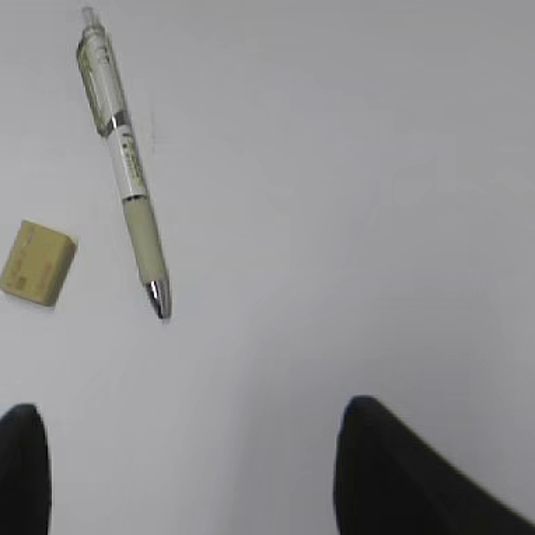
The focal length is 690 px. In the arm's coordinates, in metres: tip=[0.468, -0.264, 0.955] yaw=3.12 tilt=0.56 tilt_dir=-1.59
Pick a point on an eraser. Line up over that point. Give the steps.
Eraser: pixel (39, 259)
Going straight down, the gripper lands at: (189, 423)
Offset right in the picture ≈ -0.062 m
Offset up in the picture ≈ 0.069 m
Picture right, in the arm's axes = (cos(yaw), sin(yaw)) = (cos(3.12), sin(3.12)) = (-1.000, 0.022)
Picture up, in the arm's axes = (-sin(yaw), cos(yaw)) = (-0.022, -1.000)
Move = offset right * picture right + offset up * picture up = -0.062 * (-1.000, 0.022) + 0.069 * (-0.022, -1.000) = (0.060, -0.070) m
New position = tip + move = (0.468, -0.264) + (0.060, -0.070) = (0.528, -0.334) m
Distance to move = sqrt(0.060^2 + (-0.070)^2) = 0.092 m
Already lined up (within 0.02 m)? 0.092 >= 0.02, so no
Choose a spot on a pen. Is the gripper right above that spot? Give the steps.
Pen: pixel (95, 59)
Going straight down, the gripper lands at: (189, 423)
Offset right in the picture ≈ -0.040 m
Offset up in the picture ≈ 0.161 m
Picture right, in the arm's axes = (cos(yaw), sin(yaw)) = (cos(3.12), sin(3.12)) = (-1.000, 0.022)
Picture up, in the arm's axes = (-sin(yaw), cos(yaw)) = (-0.022, -1.000)
Move = offset right * picture right + offset up * picture up = -0.040 * (-1.000, 0.022) + 0.161 * (-0.022, -1.000) = (0.036, -0.162) m
New position = tip + move = (0.468, -0.264) + (0.036, -0.162) = (0.504, -0.426) m
Distance to move = sqrt(0.036^2 + (-0.162)^2) = 0.166 m
Lined up (within 0.02 m)? 0.166 >= 0.02, so no
